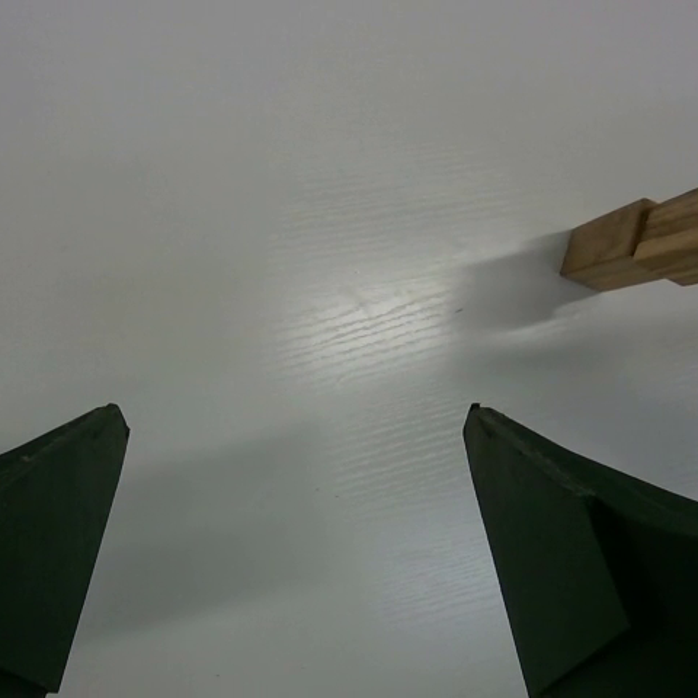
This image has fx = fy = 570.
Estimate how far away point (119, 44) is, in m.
0.295
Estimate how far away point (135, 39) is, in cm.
29.6
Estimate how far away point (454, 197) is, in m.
0.316
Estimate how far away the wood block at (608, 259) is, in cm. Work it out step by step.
Physical size ≈ 3.9 cm
Edge pixels: (605, 215), (611, 288)
Size in the image = √((611 - 605)² + (288 - 215)²) = 73 px
Depth = focal length · physical size / size in the image = 570 · 3.9 / 73 = 30.5 cm
